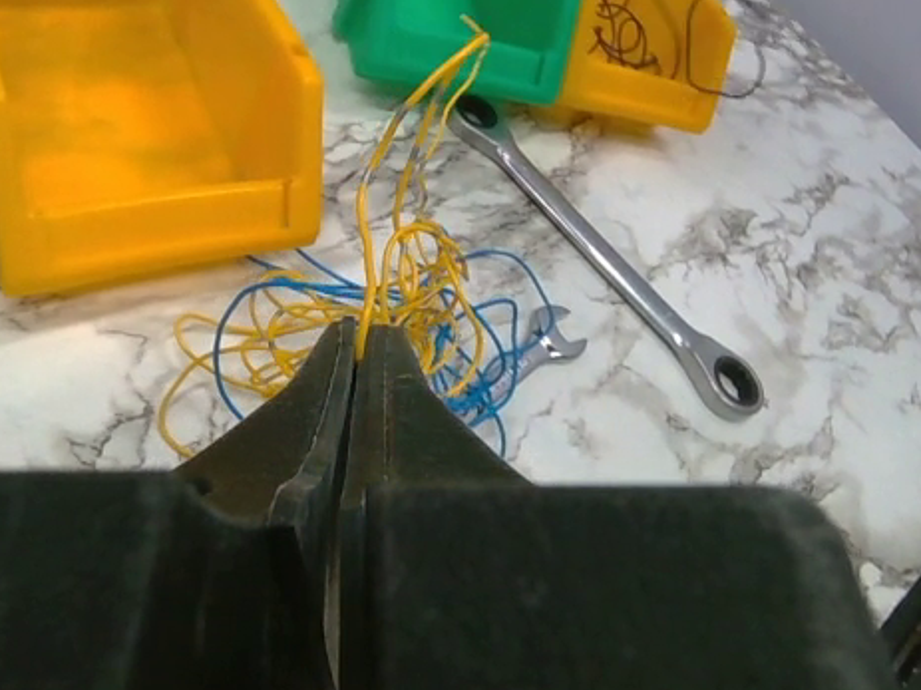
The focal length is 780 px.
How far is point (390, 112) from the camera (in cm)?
42.6
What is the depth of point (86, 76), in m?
0.352
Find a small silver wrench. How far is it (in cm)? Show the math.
Position in the image: (725, 382)
Edges: (455, 110), (755, 412)
Span in pixels = sqrt((755 - 455)^2 + (412 - 110)^2) = 426 px
Physical span ≈ 22.3 cm
Depth = focal length * physical span / span in pixels = 780 * 22.3 / 426 = 40.8 cm
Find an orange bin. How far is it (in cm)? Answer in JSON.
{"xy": [142, 84], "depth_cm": 36.2}
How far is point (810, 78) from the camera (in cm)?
68.4
